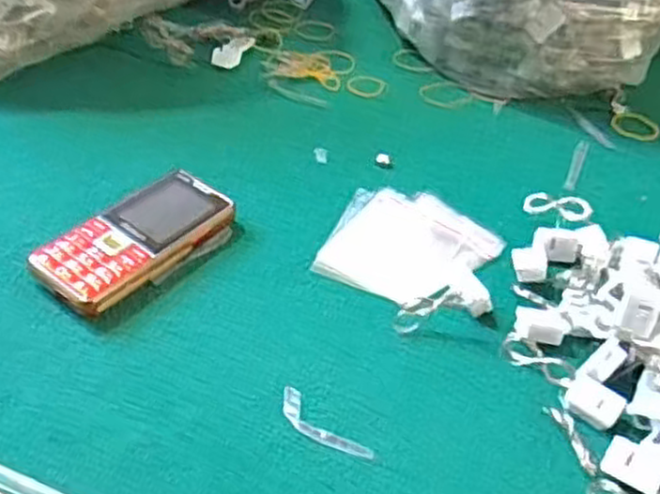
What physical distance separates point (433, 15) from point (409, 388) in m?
0.36

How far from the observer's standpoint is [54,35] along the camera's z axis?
58.7 cm

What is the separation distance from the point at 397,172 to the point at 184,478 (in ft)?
0.93

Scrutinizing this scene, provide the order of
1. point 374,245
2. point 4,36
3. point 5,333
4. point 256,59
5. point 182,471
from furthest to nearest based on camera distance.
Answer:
point 256,59
point 4,36
point 374,245
point 5,333
point 182,471

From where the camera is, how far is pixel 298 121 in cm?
58.4

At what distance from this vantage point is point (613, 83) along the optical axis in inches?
25.48

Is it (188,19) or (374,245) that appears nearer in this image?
(374,245)

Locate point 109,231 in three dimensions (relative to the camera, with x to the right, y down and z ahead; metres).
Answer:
(-0.134, -0.010, 0.442)

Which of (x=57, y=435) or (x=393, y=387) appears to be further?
(x=393, y=387)

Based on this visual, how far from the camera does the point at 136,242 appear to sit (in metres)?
0.44

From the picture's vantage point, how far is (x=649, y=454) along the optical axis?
0.38m

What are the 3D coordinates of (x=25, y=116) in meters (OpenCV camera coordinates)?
(-0.232, -0.100, 0.553)

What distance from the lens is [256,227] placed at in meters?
0.49

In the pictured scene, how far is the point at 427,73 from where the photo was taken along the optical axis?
0.66 metres

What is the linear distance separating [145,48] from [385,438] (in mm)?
410

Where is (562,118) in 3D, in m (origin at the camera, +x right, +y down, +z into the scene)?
(0.191, -0.106, 0.625)

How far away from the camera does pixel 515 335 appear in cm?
43.8

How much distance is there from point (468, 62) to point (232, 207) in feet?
0.92

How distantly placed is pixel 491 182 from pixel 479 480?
246mm

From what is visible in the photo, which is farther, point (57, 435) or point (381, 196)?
point (381, 196)

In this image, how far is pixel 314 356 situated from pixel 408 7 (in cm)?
36.5

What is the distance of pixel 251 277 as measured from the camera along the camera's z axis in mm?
455

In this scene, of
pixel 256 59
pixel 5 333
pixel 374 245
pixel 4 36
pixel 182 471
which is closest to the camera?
pixel 182 471
